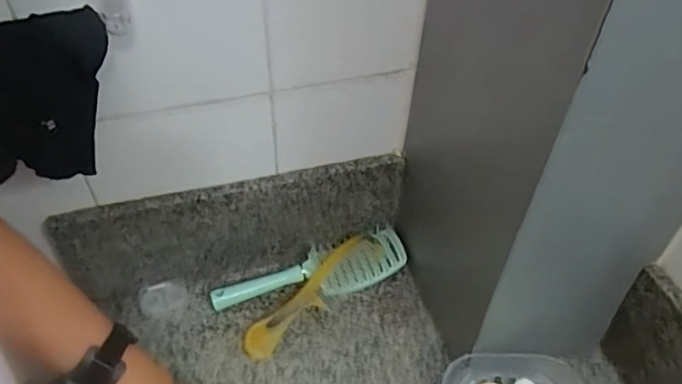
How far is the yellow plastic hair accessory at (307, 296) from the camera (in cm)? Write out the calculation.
Opposite edges: (244, 350), (363, 238)
True size parallel to the image plane ≈ 20.8 cm
Size in pixels = √((363 − 244)² + (350 − 238)²) = 163 px
Focal length ≈ 540 px
Depth = focal length × true size / size in pixels = 540 × 20.8 / 163 = 68.9 cm
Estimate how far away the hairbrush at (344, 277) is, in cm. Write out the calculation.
Opposite edges: (212, 306), (403, 246)
True size parallel to the image plane ≈ 26.3 cm
Size in pixels = √((403 − 212)² + (306 − 246)²) = 200 px
Depth = focal length × true size / size in pixels = 540 × 26.3 / 200 = 71.0 cm
